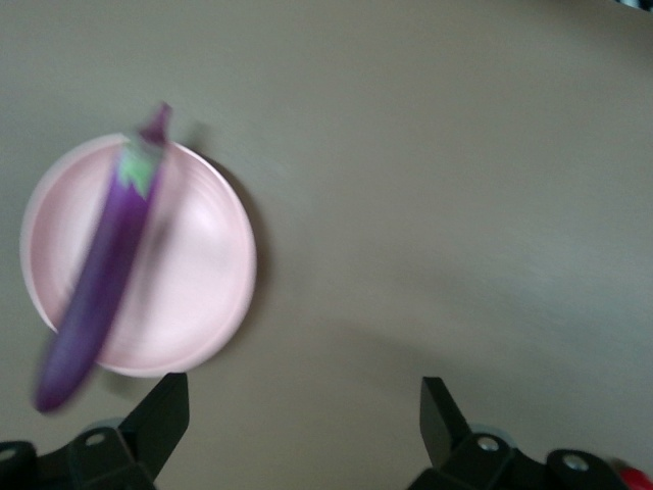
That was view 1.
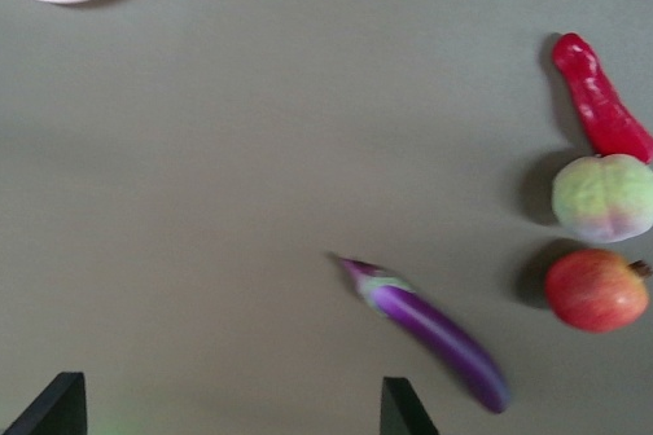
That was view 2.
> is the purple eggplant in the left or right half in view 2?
Right.
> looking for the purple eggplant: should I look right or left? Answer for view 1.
Left.
